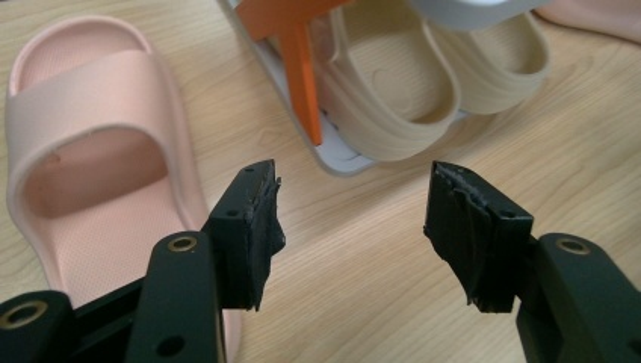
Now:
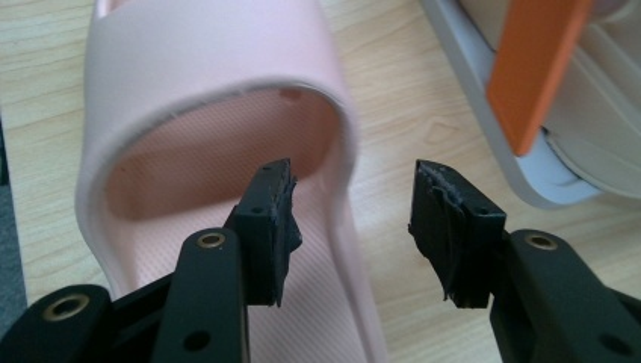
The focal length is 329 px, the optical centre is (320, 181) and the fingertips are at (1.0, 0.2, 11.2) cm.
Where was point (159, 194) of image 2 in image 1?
[67, 200]
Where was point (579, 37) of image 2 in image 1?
[326, 69]
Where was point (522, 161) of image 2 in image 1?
[318, 148]
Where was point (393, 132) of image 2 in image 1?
[235, 141]
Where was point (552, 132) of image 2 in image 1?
[338, 127]
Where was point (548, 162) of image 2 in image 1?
[339, 147]
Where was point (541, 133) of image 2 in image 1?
[333, 129]
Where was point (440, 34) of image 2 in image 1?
[265, 71]
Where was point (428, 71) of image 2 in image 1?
[259, 97]
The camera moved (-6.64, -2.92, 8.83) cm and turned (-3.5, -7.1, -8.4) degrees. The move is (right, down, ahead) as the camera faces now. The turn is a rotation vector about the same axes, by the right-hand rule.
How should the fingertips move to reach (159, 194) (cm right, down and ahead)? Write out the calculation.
Same point in image 1: (67, 200)
Lens distortion: small
Corrected for the turn = (67, 200) rotated by (3.5, 7.1, 8.4) degrees = (127, 148)
Disparity in y = 148 - 194 = -46 px
Pixels from centre = 148 - 181 = -33 px
Depth = (focal length × move down - pixels from centre × move ahead) / disparity = (329 × (-2.92) - (-33) × 8.83) / (-46) = (-960.68 - (-291.39)) / (-46) = -669.29 / (-46) = 14.5 cm
Right of the camera = (x - centre x) × depth / focal length = (159 - 320) × 14.5 / 329 = -7.1 cm
Down from the camera = (y - centre y) × depth / focal length = (194 - 181) × 14.5 / 329 = 0.6 cm
From the fingertips = (right, down, depth) - fingertips = (-7.1, 0.6, 14.5) - (1.0, 0.2, 11.2) = (-8.1, 0.4, 3.3) cm
Between the fingers? no
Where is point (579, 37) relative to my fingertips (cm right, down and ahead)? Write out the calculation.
Same point in image 1: (326, 69)
Lens distortion: small
Corrected for the turn = (326, 69) rotated by (3.5, 7.1, 8.4) degrees = (386, 50)
Disparity in x = 386 - 579 = -193 px
Pixels from centre = 386 - 320 = 66 px
Depth = (focal length × move right - pixels from centre × move ahead) / disparity = (329 × (-6.64) - 66 × 8.83) / (-193) = (-2184.56 - 582.78) / (-193) = -2767.34 / (-193) = 14.3 cm
Right of the camera ≈ 11.4 cm
Down from the camera ≈ -6.4 cm
From the fingertips = (right, down, depth) - fingertips = (11.4, -6.4, 14.3) - (1.0, 0.2, 11.2) = (10.4, -6.6, 3.1) cm
Between the fingers? no
